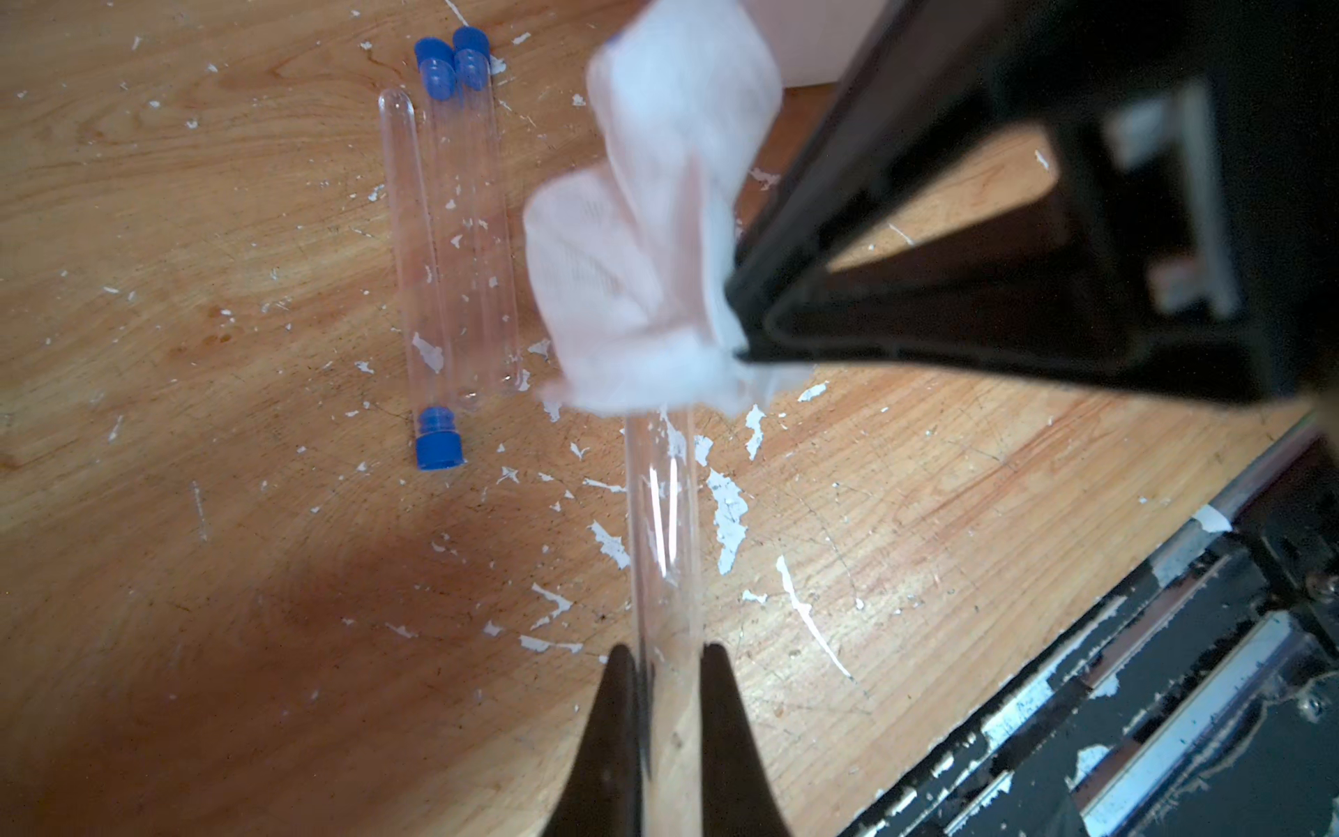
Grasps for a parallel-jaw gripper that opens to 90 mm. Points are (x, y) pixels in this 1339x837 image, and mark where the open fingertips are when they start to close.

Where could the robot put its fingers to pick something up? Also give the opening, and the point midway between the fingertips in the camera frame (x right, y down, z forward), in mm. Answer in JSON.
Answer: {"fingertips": [[441, 532], [443, 358]], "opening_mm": 65, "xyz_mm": [-92, 13, 184]}

